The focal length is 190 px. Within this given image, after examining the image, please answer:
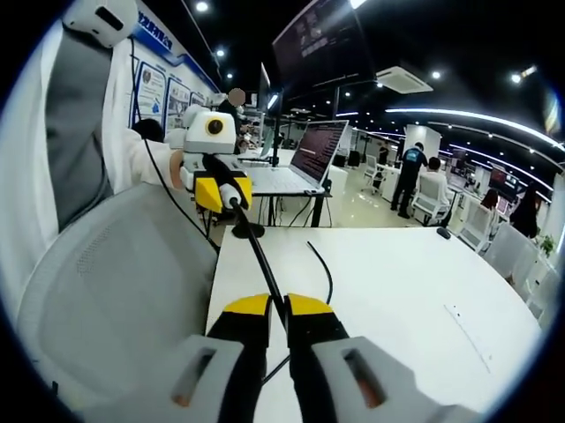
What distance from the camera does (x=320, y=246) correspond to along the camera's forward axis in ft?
1.82

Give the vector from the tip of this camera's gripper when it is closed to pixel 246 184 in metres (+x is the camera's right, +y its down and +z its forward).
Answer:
(-0.043, -0.093, 0.078)

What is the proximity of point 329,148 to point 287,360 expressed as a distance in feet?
1.90

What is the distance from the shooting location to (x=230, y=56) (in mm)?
2528

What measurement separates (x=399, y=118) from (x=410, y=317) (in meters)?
6.33

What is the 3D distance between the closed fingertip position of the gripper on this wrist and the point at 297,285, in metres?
0.29

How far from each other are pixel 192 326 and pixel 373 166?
4.66m

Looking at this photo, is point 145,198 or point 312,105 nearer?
point 145,198

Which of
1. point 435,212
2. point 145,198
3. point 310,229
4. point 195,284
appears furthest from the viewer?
point 435,212

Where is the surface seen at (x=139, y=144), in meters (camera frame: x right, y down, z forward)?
(-0.281, -0.134, 0.271)

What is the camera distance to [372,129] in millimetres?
4977

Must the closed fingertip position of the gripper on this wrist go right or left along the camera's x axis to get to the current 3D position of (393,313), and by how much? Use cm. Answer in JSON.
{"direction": "right", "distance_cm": 24.2}

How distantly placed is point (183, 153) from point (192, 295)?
261 millimetres

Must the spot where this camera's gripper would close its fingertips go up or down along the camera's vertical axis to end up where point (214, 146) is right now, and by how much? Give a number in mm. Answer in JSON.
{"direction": "up", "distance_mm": 157}

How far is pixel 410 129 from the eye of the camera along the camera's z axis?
14.940ft

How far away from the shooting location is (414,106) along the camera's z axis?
332.9 cm

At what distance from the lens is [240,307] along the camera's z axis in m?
0.08

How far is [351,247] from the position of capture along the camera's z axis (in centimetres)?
56.4

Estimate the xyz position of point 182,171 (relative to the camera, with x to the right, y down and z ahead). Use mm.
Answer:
(-122, -51, 202)

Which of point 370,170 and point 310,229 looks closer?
point 310,229

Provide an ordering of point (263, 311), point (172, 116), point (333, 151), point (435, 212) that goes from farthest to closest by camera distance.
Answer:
point (172, 116), point (435, 212), point (333, 151), point (263, 311)

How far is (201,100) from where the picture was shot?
3.07 m

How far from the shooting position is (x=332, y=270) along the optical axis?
45.5 centimetres

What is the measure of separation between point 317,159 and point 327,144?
66 mm

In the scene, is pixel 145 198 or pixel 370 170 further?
pixel 370 170

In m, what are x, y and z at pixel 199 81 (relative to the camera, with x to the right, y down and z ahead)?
(-1.570, -2.496, 2.627)

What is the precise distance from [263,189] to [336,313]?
39.7 cm
